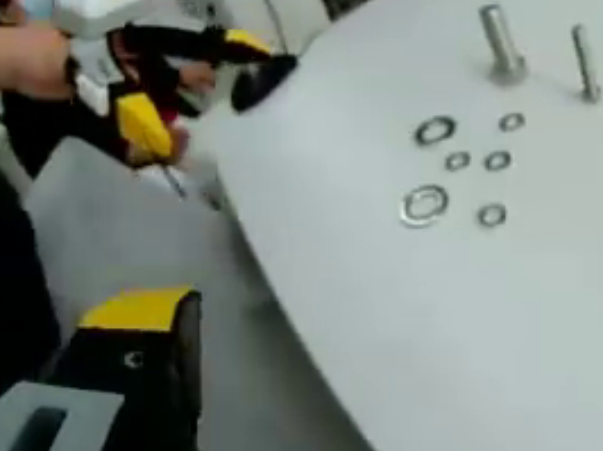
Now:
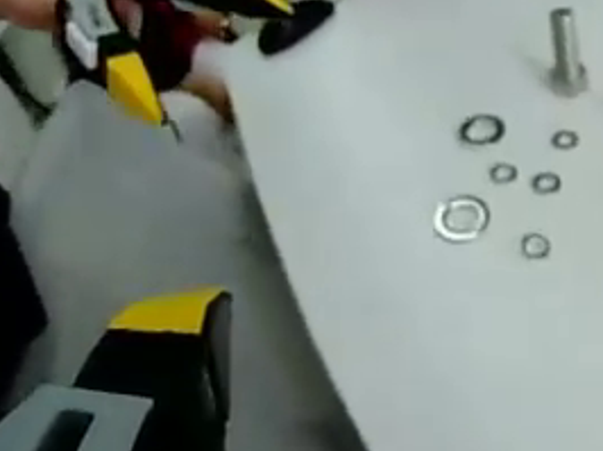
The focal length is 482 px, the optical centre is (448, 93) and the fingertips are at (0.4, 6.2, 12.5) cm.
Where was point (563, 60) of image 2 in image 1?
[501, 52]
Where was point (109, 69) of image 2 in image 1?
[121, 108]
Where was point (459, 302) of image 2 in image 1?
[427, 277]
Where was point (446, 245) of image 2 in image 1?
[411, 231]
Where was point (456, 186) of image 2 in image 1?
[417, 180]
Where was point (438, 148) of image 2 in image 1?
[399, 152]
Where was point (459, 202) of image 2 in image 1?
[420, 193]
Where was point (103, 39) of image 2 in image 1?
[112, 86]
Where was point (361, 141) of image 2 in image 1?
[330, 160]
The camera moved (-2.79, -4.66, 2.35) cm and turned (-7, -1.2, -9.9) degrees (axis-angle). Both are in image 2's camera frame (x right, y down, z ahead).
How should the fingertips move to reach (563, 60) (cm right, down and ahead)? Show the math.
Match in image 1: (501, 52)
Lens distortion: small
With the camera's turn undone = (501, 52) rotated by (7, 1.2, 9.9) degrees = (524, 3)
Shift in y = 3 - 60 = -57 px
Pixels from centre = 3 - 93 = -90 px
Depth = (focal length * move down - pixels from centre * move ahead) / shift = (482 * (-4.66) - (-90) * 2.35) / (-57) = (-2246.12 - (-211.5)) / (-57) = -2034.62 / (-57) = 35.7 cm
Right of the camera ~ 8.7 cm
Down from the camera ~ -2.6 cm
Offset = (right, down, depth) - fingertips = (8.7, -2.6, 35.7) - (0.4, 6.2, 12.5) = (8.3, -8.8, 23.2) cm
Would the fingertips close on that exact spot? no
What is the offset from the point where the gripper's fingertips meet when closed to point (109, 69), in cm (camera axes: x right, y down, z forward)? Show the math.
Match in image 1: (121, 108)
Lens distortion: too large to triangulate
Estimated depth ~ 22.0 cm
Right of the camera ~ -18.9 cm
Down from the camera ~ -1.4 cm
Offset = (right, down, depth) - fingertips = (-18.9, -1.4, 22.0) - (0.4, 6.2, 12.5) = (-19.3, -7.6, 9.5) cm
Would the fingertips close on that exact spot? no
